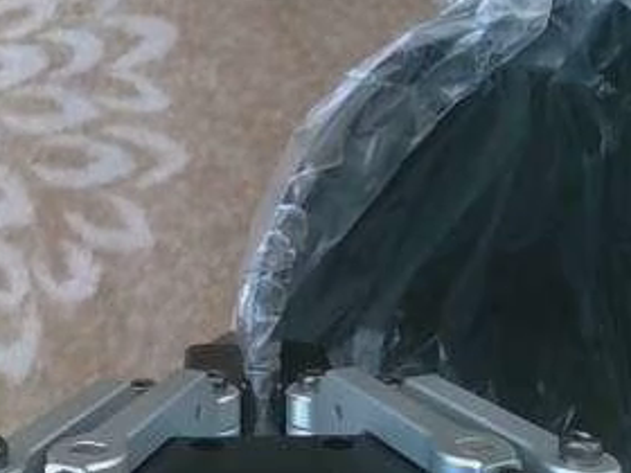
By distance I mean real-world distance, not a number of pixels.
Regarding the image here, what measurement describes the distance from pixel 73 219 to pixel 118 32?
14.3 centimetres

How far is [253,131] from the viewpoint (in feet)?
1.848

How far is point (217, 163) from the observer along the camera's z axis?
0.548 meters

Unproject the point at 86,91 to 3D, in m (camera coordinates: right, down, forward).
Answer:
(-0.147, -0.093, 0.554)

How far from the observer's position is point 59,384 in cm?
47.1

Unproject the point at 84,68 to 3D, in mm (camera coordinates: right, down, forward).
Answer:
(-151, -109, 562)

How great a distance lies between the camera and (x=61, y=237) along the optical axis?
1.665 feet

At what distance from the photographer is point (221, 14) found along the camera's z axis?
23.65 inches

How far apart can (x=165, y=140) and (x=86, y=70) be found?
0.074 meters

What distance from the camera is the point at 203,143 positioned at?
0.553 m

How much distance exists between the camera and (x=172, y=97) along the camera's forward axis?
1.848ft

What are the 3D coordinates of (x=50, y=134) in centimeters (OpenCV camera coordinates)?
(-16.5, -6.3, 53.6)

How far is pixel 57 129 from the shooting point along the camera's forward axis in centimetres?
53.8

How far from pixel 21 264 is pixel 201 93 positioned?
0.531 ft

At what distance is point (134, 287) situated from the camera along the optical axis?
503mm
